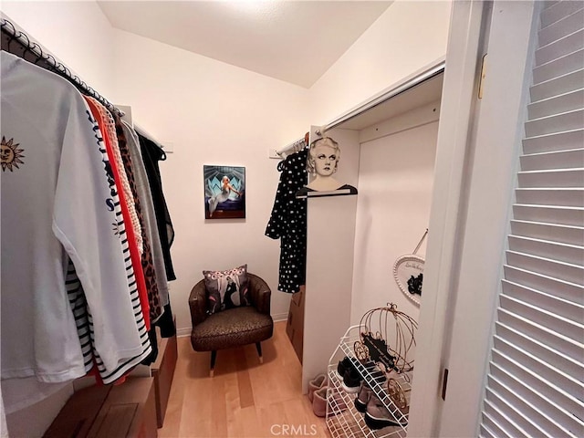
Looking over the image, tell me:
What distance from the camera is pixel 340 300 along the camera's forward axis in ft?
5.62

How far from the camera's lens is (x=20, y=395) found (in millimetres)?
503

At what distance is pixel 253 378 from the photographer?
73.9 inches

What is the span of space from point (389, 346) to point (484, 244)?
45.8 inches

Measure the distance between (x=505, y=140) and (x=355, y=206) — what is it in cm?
119

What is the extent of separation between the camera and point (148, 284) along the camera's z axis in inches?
30.5

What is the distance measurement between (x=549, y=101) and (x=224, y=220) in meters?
2.34

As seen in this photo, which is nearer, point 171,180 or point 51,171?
point 51,171

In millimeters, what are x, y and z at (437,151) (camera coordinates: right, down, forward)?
(385, -180, 621)

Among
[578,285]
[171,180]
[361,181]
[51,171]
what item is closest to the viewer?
[578,285]

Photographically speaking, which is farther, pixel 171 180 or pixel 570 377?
pixel 171 180

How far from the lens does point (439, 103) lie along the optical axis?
1.08 metres

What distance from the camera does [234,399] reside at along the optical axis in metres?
1.69

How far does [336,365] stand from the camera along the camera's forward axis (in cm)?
159

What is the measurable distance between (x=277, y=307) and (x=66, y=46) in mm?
2707

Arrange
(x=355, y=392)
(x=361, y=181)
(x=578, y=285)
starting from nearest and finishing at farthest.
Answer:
(x=578, y=285) → (x=355, y=392) → (x=361, y=181)

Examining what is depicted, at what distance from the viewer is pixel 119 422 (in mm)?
1040

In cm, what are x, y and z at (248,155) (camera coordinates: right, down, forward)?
(-45, -66, 244)

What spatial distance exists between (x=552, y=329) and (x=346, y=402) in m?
1.24

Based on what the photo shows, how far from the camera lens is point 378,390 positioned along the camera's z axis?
3.74 ft

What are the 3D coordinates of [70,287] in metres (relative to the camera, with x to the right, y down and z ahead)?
(-0.48, 0.15, 0.51)

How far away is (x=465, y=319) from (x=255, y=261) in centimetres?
223

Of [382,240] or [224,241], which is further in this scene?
[224,241]
